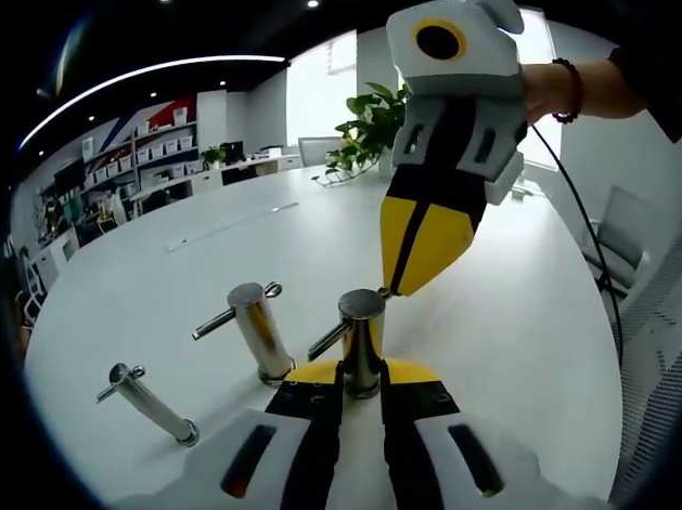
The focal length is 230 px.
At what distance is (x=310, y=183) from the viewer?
718mm

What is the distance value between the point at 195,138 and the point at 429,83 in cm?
549.8

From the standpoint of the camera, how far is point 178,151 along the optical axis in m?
3.57

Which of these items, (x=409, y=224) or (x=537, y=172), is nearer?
(x=409, y=224)

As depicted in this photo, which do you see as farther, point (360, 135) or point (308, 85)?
point (308, 85)

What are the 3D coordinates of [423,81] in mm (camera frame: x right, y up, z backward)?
(48, 107, -104)

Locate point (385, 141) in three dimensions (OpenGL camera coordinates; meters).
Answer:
(0.132, 0.350, -0.635)

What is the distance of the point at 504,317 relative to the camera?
0.16 m

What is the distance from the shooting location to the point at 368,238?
0.31 metres

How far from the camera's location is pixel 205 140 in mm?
3989

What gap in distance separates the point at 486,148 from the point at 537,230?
40.7cm

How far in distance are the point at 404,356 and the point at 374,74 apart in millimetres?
3109

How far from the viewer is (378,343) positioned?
0.10 m

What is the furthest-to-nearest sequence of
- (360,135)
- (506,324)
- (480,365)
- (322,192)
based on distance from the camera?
(360,135), (322,192), (506,324), (480,365)

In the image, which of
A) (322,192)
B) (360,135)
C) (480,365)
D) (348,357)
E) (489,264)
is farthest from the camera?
(360,135)

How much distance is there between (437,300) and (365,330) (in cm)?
12.5

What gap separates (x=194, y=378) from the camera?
11.9 cm

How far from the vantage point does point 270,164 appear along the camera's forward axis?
3.14m

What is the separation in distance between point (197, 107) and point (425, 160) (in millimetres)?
5752

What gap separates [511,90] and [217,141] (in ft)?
18.54

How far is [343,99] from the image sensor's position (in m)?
2.77

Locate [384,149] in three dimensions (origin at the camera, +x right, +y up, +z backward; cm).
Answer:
(13.3, 33.3, -66.4)

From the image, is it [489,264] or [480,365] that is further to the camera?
[489,264]
